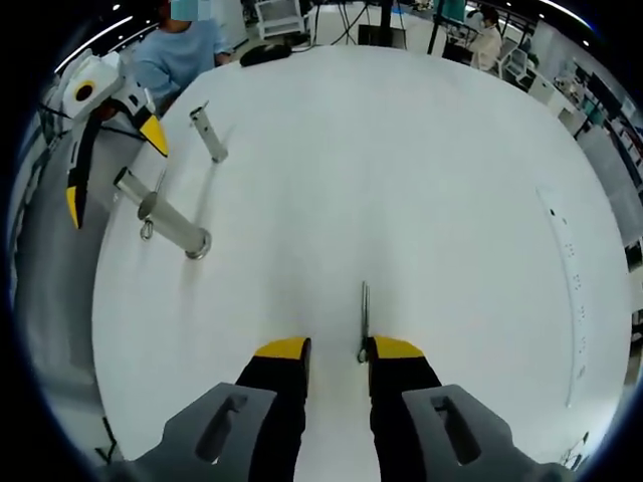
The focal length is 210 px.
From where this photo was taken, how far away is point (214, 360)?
about 0.116 meters
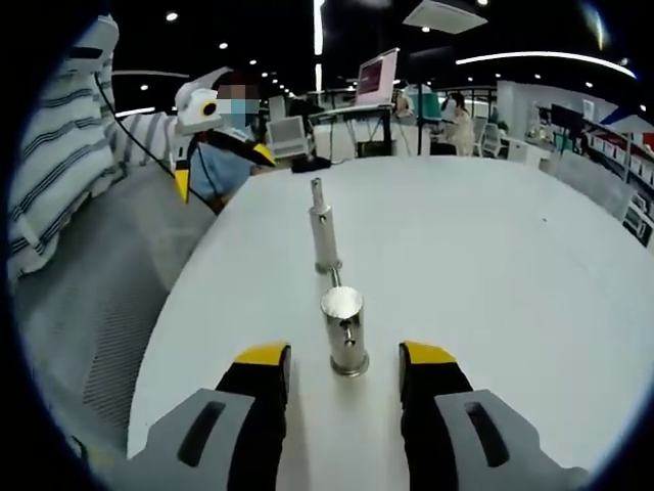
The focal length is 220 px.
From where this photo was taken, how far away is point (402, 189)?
about 0.382 meters
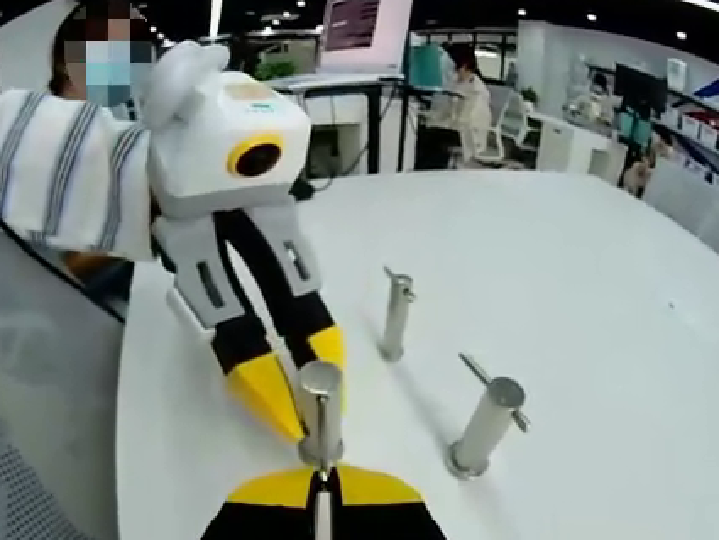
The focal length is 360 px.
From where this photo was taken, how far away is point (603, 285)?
about 0.361 meters
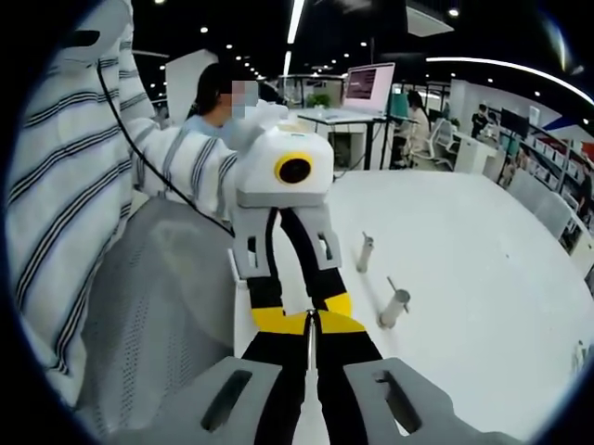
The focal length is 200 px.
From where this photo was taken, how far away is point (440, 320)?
about 0.211 meters
